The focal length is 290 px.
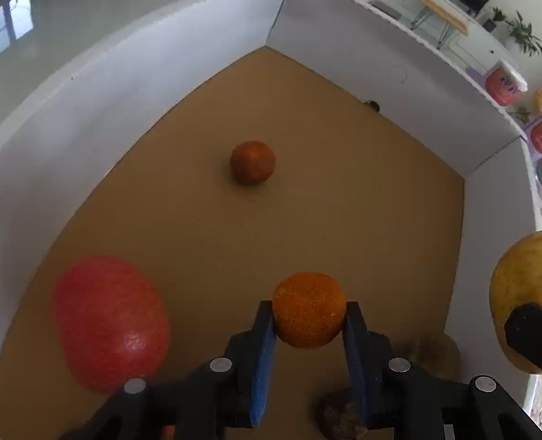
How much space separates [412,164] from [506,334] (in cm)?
23.0

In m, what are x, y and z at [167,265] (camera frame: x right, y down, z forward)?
(-0.066, 0.028, 0.174)

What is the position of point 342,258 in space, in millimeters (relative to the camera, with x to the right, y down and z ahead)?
(52, 28, 206)

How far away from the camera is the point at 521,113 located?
153.1 centimetres

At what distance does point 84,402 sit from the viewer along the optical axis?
4.88 inches

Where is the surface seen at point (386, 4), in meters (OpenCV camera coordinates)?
(0.951, -1.964, 1.908)

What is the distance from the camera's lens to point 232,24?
205 millimetres

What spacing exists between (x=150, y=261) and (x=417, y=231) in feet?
0.715

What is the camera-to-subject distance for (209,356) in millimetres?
158

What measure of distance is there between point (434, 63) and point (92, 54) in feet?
0.899

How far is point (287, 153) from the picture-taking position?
0.233 metres

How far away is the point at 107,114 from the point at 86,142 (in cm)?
2.1

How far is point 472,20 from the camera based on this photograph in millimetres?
1575

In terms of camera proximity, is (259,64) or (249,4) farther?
(259,64)

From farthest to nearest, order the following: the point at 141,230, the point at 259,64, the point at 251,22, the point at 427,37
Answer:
the point at 427,37, the point at 259,64, the point at 251,22, the point at 141,230

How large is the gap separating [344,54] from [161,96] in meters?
0.186

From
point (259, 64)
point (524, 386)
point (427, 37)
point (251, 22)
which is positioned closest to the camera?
point (524, 386)

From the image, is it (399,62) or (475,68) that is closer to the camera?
(399,62)

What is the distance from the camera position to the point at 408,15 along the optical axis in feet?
6.145

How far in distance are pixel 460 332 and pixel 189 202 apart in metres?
0.230

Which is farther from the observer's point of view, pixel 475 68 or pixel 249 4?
pixel 475 68

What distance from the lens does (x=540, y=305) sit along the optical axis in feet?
0.218

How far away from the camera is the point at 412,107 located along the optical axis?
264mm
